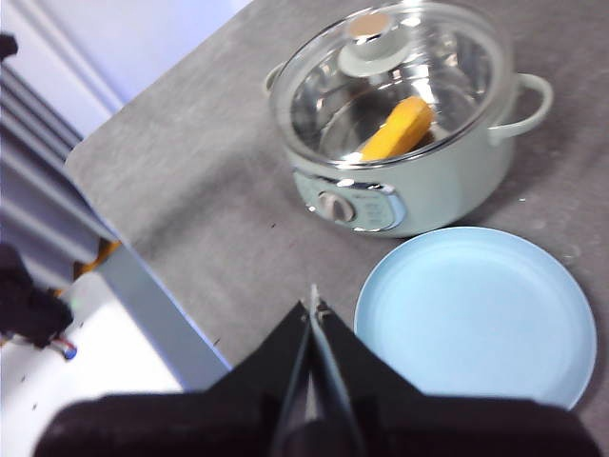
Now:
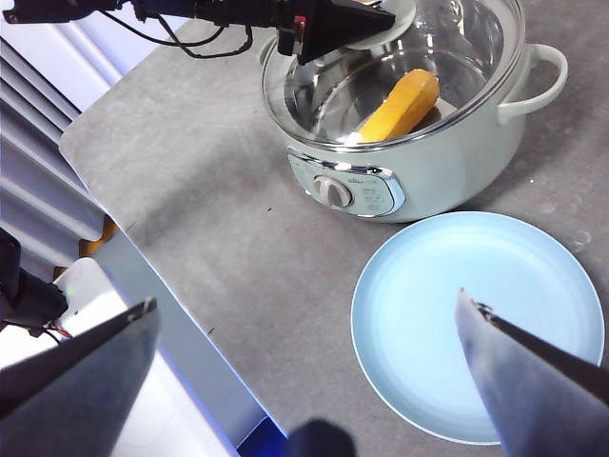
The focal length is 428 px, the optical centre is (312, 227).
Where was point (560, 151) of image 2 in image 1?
[548, 172]
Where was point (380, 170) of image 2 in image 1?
[381, 186]
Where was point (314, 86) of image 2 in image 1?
[317, 110]
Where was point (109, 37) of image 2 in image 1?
[112, 65]
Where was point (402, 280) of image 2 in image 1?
[403, 292]
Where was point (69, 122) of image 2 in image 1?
[70, 145]
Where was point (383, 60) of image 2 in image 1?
[380, 88]
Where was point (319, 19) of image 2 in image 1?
moved
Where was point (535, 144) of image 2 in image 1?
[524, 165]
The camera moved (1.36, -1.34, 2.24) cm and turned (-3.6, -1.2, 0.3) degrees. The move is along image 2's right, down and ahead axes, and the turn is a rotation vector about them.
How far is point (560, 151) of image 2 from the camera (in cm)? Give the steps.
Same point in image 1: (548, 172)
Lens distortion: small
Without the rotation = (548, 172) rotated by (3.6, 1.2, -0.3) degrees = (562, 142)
Parallax in y = 142 - 151 = -9 px, too small to triangulate
Depth by eye: about 44.0 cm
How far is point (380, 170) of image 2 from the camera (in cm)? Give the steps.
Same point in image 1: (381, 186)
Lens distortion: small
Without the rotation = (381, 186) rotated by (3.6, 1.2, -0.3) degrees = (391, 158)
Parallax in y = 158 - 170 = -12 px
Pixels from centre = 158 - 227 = -69 px
Depth = (focal length * move down - pixels from centre * move ahead) / parallax = (428 * (-1.34) - (-69) * 2.24) / (-12) = (-573.52 - (-154.56)) / (-12) = -418.96 / (-12) = 34.9 cm
